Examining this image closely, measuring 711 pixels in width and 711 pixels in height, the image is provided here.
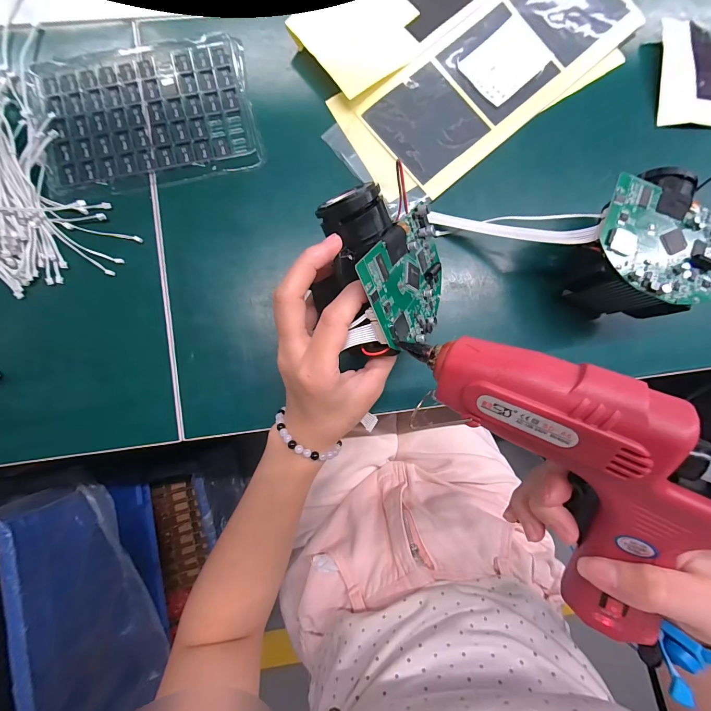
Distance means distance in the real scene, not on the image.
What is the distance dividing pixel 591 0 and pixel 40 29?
465mm

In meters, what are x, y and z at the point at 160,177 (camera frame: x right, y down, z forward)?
(-0.159, -0.145, 0.267)

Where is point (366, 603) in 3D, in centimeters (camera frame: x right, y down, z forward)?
(1.0, 22.3, 29.4)

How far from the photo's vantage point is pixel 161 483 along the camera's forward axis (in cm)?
72.7

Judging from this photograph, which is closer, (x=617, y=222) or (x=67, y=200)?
(x=617, y=222)

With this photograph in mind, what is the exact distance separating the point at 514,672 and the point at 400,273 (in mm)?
282

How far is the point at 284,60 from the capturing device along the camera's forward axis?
0.28 meters

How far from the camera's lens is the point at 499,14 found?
28.5 cm

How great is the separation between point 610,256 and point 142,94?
376mm

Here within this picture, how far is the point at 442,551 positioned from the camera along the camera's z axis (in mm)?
304

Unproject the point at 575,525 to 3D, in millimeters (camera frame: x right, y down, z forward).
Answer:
(110, 85, 164)

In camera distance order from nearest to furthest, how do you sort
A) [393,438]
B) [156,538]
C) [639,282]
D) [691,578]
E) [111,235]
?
[691,578], [639,282], [111,235], [393,438], [156,538]

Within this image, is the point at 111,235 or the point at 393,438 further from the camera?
the point at 393,438

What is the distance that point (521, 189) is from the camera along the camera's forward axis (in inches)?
10.98

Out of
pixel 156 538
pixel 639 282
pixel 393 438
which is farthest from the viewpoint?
pixel 156 538

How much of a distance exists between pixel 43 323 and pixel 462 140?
373 mm

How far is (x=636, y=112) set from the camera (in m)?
0.29

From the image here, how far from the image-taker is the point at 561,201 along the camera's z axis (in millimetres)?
276

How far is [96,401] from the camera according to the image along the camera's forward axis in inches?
10.28

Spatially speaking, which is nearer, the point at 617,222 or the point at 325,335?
the point at 325,335

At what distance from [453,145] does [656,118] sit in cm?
18.6

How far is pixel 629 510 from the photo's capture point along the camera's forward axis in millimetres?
138

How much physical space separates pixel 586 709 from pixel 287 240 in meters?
0.35
